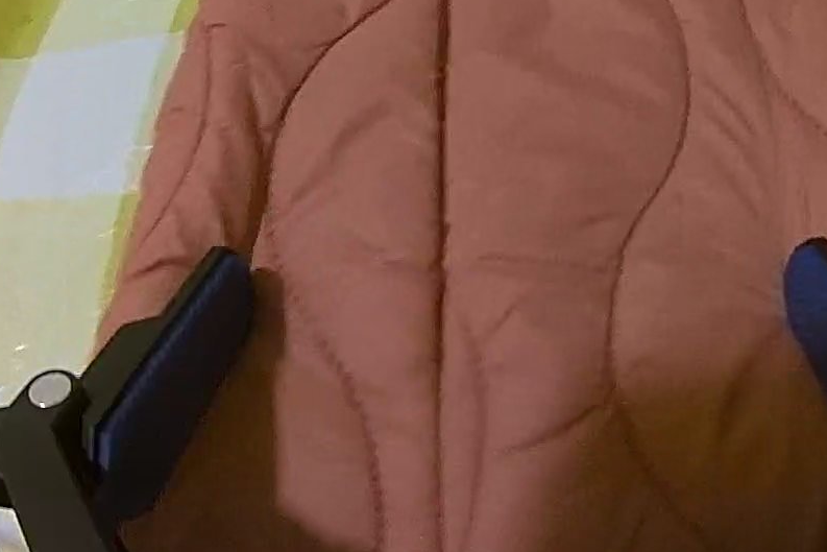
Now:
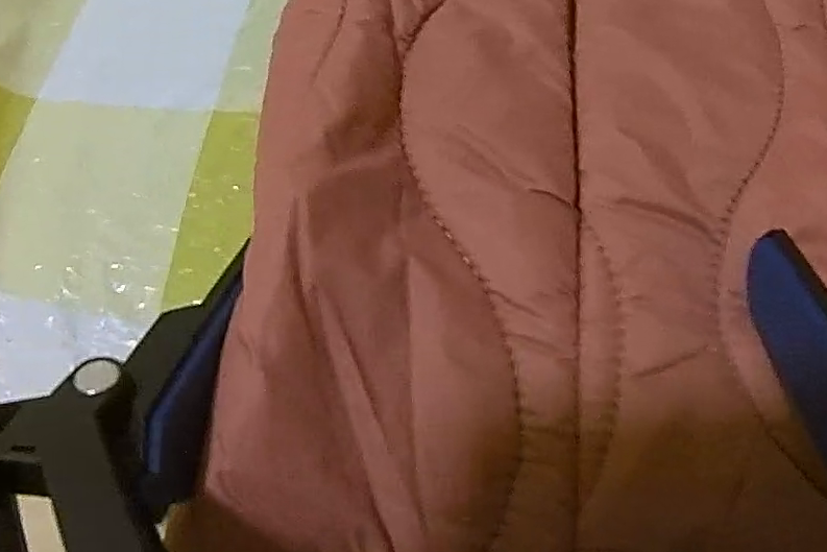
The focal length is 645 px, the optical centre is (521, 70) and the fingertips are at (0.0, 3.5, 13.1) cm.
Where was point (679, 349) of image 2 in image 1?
[552, 416]
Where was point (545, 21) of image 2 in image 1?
[412, 65]
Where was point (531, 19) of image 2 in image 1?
[397, 66]
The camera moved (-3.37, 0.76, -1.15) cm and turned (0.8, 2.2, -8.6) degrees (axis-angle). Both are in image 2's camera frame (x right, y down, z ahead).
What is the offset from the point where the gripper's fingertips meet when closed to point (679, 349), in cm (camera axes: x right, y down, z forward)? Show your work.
Same point in image 1: (552, 416)
Lens distortion: too large to triangulate
Estimated depth ~ 10.0 cm
Right of the camera ~ 2.7 cm
Down from the camera ~ 4.7 cm
From the fingertips = (right, down, depth) - fingertips = (2.7, 4.7, 10.0) - (0.0, 3.5, 13.1) = (2.7, 1.2, -3.1) cm
If I closed now, would that point be between the fingertips? maybe
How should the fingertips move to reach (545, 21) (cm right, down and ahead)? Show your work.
Same point in image 1: (412, 65)
Lens distortion: small
With the camera's turn undone = (412, 65) rotated by (-0.8, -2.2, 8.6) degrees = (388, 56)
Shift in x = 388 - 545 = -157 px
Pixels from centre = 388 - 521 = -133 px
Depth = (focal length * move right - pixels from centre * move ahead) / shift = (645 * (-3.37) - (-133) * (-1.15)) / (-157) = (-2173.65 - 152.95) / (-157) = -2326.6 / (-157) = 14.8 cm
Right of the camera = (x - centre x) * depth / focal length = (545 - 521) * 14.8 / 645 = 0.6 cm
Down from the camera = (y - centre y) * depth / focal length = (21 - 70) * 14.8 / 645 = -1.1 cm
From the fingertips = (right, down, depth) - fingertips = (0.6, -1.1, 14.8) - (0.0, 3.5, 13.1) = (0.6, -4.6, 1.7) cm
If I closed now, would that point be between the fingertips? no
